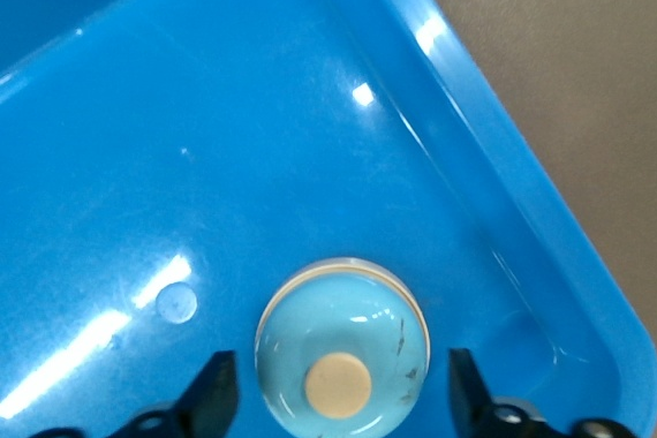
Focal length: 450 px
Query: Say whether the bright blue tray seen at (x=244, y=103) is less than 200mm from the pincer tips.
A. Yes
B. No
Result: A.
